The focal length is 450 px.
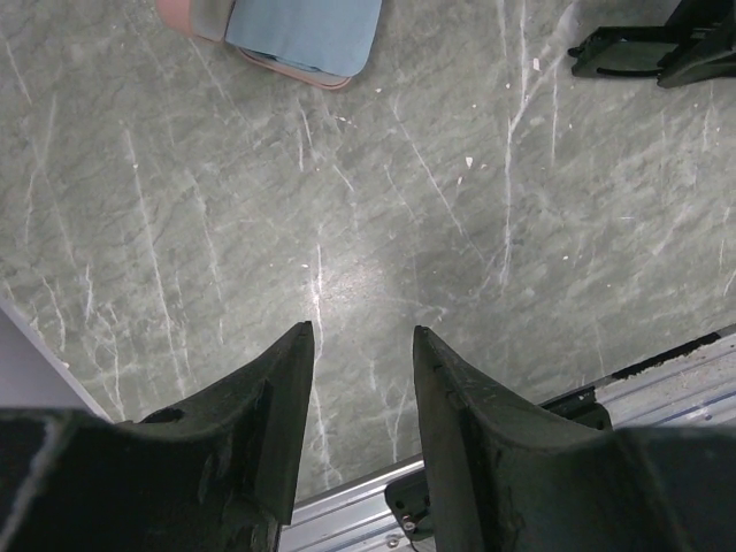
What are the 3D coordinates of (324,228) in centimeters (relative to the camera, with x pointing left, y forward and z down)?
(2.7, 29.5, -3.3)

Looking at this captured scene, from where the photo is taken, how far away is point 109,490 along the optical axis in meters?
0.039

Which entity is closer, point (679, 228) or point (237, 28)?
point (237, 28)

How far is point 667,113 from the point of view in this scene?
28.7 centimetres

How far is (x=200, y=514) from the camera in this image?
5.8 cm

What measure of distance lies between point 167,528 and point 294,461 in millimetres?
66

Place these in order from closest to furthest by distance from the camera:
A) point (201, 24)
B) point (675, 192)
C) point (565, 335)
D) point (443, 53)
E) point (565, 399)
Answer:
point (201, 24) < point (443, 53) < point (675, 192) < point (565, 335) < point (565, 399)

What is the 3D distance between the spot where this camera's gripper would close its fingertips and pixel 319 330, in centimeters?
17.9

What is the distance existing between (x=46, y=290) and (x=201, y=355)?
10.8 centimetres

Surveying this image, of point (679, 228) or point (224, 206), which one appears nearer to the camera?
point (224, 206)

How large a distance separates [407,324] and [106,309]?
208mm

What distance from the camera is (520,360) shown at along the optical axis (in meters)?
0.351

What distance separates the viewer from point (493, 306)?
0.330m

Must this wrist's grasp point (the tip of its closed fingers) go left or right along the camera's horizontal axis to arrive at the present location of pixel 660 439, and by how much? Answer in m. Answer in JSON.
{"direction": "right", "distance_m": 0.020}

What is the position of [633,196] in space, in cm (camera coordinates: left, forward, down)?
(-18.3, 30.7, -5.7)

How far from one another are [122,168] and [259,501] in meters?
0.254

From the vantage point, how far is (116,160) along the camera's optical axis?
26.6cm

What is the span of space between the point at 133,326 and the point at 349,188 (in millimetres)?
176

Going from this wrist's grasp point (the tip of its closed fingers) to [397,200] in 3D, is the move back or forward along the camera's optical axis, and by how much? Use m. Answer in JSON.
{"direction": "forward", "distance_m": 0.143}

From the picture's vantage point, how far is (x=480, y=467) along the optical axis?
60 mm

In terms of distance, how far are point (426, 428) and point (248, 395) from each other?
1.90 inches

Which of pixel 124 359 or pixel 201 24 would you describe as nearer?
pixel 201 24

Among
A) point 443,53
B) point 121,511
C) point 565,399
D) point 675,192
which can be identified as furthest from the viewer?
point 565,399

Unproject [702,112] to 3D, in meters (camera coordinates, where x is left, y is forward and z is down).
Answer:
(-0.217, 0.289, -0.108)

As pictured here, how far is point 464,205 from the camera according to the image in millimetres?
298

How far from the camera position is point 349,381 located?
344 mm

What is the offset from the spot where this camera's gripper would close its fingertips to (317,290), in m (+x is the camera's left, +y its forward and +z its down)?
(0.035, 0.162, -0.011)
